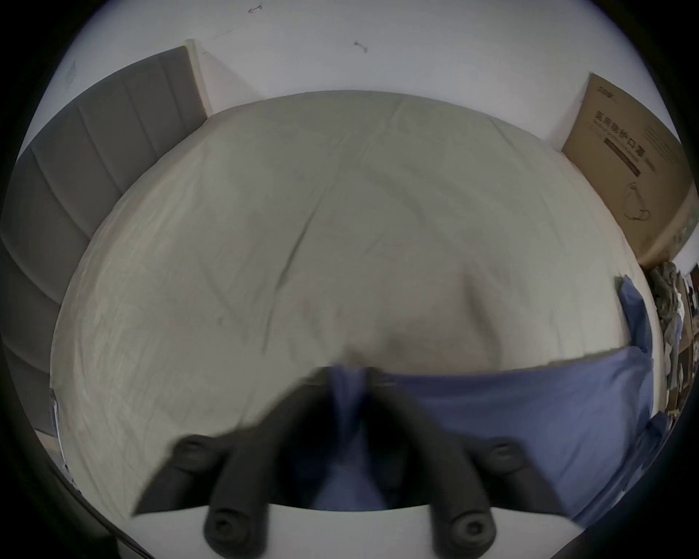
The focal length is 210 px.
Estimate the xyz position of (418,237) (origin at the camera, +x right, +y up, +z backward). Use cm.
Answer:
(6.0, 3.8, -17.3)

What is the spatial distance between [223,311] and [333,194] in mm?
153

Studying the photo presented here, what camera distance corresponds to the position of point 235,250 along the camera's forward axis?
17.0 cm

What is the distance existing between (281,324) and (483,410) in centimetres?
18.0

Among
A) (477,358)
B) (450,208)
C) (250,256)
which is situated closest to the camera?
(477,358)

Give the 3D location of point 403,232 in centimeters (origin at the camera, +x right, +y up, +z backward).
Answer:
(4.8, 4.3, -17.6)

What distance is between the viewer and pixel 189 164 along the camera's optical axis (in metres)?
0.291

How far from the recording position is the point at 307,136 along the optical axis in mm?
290

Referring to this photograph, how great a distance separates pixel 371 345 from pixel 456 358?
0.198ft

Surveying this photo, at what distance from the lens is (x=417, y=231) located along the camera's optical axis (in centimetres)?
17.7

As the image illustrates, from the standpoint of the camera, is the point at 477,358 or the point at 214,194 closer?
the point at 477,358

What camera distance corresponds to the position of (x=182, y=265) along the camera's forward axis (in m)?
0.164

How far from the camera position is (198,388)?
0.112 metres

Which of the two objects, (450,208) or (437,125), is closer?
(450,208)

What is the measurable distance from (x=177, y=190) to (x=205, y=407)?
33.3cm

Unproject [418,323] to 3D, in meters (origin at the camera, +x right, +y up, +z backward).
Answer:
(0.047, -0.030, -0.136)

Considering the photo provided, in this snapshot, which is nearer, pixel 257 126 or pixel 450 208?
pixel 450 208

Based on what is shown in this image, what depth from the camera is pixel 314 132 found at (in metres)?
0.299

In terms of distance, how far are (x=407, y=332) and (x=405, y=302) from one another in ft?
0.073

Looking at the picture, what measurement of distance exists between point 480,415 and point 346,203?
0.231 m

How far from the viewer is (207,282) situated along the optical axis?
15.4 cm

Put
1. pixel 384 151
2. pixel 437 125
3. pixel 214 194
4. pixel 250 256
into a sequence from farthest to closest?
pixel 437 125 → pixel 384 151 → pixel 214 194 → pixel 250 256

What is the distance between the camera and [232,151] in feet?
0.942
